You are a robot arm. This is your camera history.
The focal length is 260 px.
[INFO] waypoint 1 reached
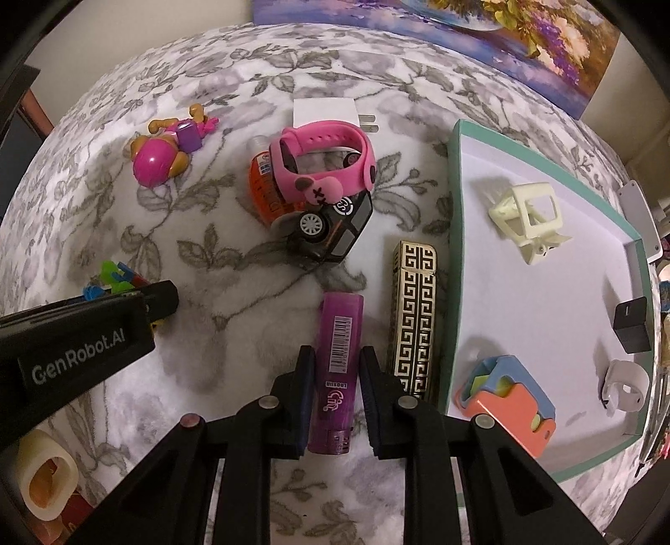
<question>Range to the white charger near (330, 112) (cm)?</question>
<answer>Around 13.7 centimeters</answer>
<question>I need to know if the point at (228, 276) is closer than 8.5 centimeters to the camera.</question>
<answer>No</answer>
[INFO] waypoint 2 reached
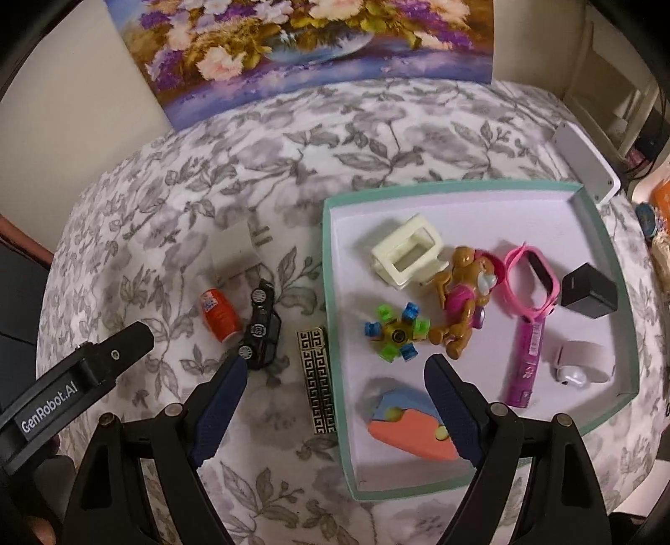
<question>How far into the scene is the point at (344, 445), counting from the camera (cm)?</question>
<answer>Around 14.9 centimeters</answer>
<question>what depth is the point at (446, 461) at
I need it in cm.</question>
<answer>Around 14.8 centimeters</answer>
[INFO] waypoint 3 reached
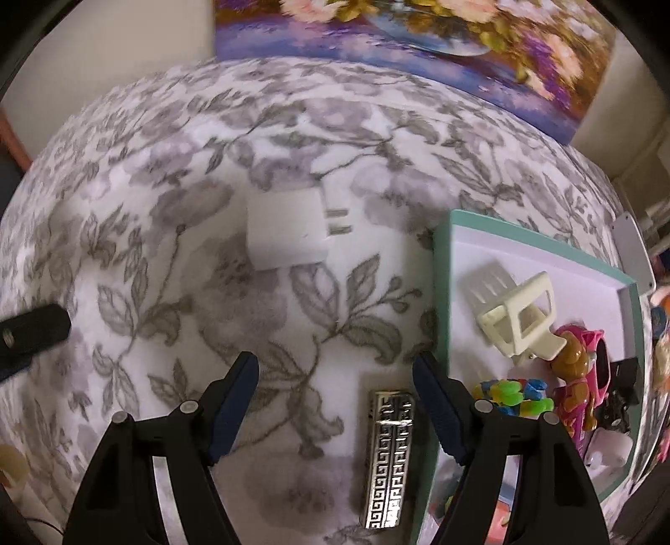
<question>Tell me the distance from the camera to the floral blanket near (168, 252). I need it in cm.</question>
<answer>Around 14.7 centimeters</answer>
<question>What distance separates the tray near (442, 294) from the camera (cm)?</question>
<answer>Around 12.7 centimeters</answer>
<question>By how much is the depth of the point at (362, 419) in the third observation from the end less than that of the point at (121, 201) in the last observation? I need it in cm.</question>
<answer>4.4 centimeters</answer>
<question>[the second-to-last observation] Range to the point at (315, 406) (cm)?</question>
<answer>Around 16.9 centimeters</answer>
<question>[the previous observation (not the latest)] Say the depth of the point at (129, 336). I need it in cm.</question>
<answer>Around 10.3 centimeters</answer>
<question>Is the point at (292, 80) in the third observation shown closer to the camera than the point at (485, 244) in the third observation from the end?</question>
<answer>No</answer>
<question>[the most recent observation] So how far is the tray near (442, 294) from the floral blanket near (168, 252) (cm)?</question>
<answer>Around 17.2 centimeters</answer>
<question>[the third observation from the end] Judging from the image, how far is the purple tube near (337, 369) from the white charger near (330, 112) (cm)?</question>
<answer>Around 15.0 centimeters</answer>
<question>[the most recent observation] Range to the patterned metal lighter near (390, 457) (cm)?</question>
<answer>Around 10.3 centimeters</answer>
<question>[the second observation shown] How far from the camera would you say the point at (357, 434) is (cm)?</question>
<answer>Around 16.9 centimeters</answer>
